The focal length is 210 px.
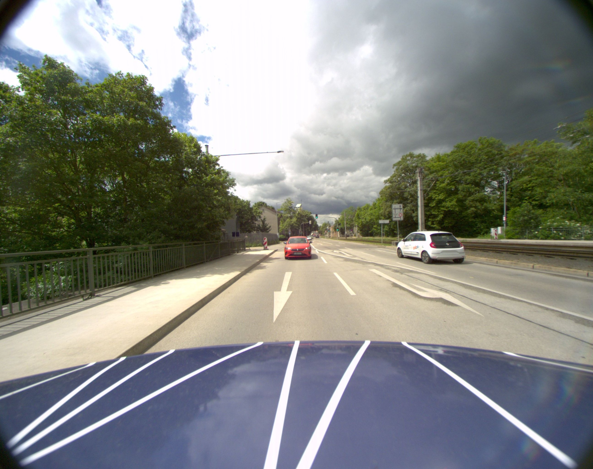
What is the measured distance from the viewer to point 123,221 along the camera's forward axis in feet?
36.6

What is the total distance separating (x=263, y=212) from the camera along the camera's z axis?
235ft

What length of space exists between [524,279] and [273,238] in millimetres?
31661

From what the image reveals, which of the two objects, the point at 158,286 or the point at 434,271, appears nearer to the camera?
the point at 158,286

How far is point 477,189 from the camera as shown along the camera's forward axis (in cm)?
3368

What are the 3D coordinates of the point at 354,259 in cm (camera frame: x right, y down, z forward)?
(353, 143, 1296)

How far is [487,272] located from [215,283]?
10.2 m

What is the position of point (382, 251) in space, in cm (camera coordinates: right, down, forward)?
(726, 123, 1789)

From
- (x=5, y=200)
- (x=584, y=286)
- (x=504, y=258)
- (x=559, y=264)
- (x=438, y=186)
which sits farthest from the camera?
(x=438, y=186)

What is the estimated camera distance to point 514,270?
8286mm

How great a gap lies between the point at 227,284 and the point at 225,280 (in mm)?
568

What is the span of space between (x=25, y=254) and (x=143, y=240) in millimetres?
3118

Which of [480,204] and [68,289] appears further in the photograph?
[480,204]

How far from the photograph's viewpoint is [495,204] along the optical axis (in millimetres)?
32470

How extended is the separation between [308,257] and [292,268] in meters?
3.96

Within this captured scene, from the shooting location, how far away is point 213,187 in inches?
513

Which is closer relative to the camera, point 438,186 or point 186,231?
point 186,231

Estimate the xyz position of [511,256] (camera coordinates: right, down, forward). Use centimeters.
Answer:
(1084, 102, 1055)

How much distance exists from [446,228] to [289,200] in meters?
43.8

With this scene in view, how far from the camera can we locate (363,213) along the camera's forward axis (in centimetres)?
7596

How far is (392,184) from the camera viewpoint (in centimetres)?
4195

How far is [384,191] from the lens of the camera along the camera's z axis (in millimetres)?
46069

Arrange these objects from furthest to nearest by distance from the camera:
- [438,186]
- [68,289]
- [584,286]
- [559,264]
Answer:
[438,186] → [559,264] → [584,286] → [68,289]
